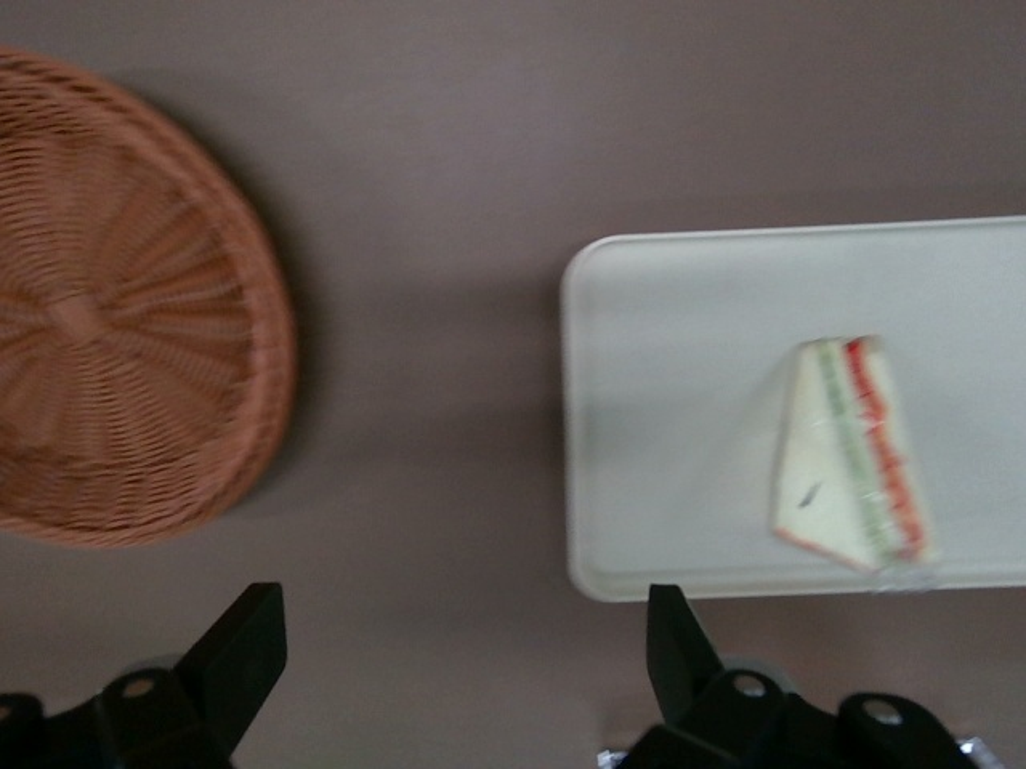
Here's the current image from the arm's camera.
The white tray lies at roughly 41.0 centimetres from the camera.
